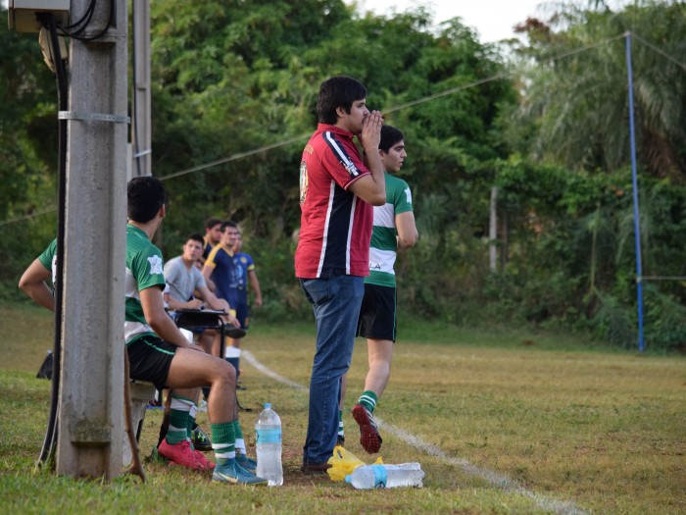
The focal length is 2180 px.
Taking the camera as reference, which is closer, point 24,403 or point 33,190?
point 24,403

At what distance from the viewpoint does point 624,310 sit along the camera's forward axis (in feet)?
154

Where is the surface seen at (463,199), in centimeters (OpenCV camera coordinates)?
(294, -142, 5334)

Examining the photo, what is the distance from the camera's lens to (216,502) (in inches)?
388

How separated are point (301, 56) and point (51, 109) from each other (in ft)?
63.1

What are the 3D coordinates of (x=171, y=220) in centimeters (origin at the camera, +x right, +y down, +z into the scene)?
(-427, -92, 5406)

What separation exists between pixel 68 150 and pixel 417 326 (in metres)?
39.5

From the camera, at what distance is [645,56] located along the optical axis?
52.3 meters

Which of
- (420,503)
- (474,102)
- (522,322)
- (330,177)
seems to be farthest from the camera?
(474,102)

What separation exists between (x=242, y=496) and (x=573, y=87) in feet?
146

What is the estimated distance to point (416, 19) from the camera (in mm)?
79250

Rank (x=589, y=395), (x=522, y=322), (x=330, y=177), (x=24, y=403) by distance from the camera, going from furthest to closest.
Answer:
(x=522, y=322), (x=589, y=395), (x=24, y=403), (x=330, y=177)

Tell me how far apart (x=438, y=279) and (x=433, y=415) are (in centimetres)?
3312

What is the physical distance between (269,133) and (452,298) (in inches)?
367

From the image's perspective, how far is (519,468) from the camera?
13.2m

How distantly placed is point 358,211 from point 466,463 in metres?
2.01

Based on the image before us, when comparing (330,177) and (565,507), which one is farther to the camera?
(330,177)

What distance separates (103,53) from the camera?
10.7 m

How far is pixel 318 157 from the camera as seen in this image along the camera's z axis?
12.5 metres

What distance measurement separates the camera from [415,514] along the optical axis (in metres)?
9.62

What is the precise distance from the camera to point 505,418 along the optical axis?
18.9 m

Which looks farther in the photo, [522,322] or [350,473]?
[522,322]

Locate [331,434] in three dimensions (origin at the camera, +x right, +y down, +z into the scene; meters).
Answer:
(-0.06, 1.00, 12.41)
